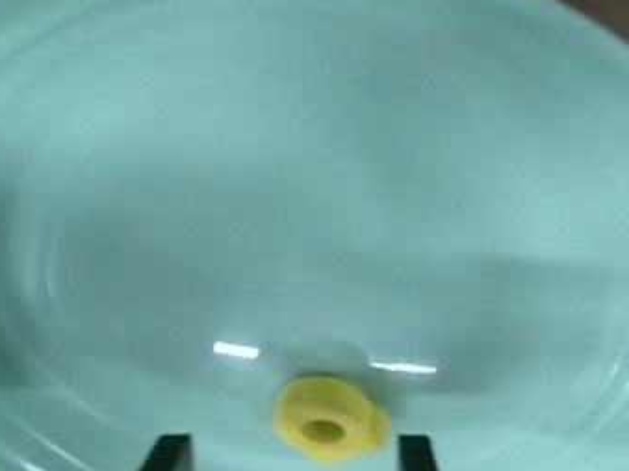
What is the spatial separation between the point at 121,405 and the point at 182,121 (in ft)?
0.297

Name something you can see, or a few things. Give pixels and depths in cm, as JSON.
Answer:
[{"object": "plate", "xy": [295, 119], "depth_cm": 13.3}]

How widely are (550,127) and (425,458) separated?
0.070 metres

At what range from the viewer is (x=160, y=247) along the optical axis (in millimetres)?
158

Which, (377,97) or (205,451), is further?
(205,451)

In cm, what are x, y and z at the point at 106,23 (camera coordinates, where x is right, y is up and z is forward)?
(-3.5, 3.6, 12.1)

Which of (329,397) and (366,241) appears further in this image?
(329,397)

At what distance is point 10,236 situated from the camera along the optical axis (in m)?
0.157

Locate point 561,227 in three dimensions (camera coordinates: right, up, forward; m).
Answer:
(0.049, 0.002, 0.142)

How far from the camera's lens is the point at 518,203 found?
13.9 centimetres

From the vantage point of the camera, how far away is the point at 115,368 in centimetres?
18.4

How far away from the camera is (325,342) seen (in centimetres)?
17.1

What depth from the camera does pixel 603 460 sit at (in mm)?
175

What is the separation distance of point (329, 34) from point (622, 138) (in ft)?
0.174

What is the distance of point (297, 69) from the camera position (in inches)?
4.97

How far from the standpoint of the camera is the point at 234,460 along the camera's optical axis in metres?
0.202

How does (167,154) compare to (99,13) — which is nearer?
(99,13)
